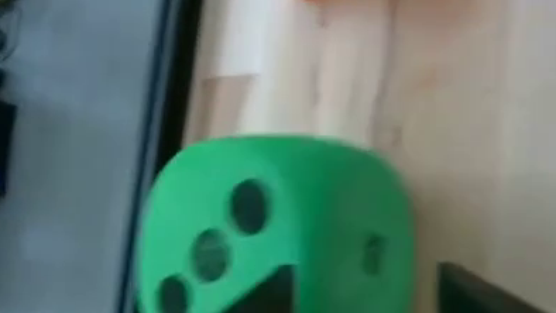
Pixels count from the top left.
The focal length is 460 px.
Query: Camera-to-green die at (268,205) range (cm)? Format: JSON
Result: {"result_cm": 11.9}
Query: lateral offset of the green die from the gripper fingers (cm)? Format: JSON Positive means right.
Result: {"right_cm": -2.5}
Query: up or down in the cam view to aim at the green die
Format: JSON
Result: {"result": "up"}
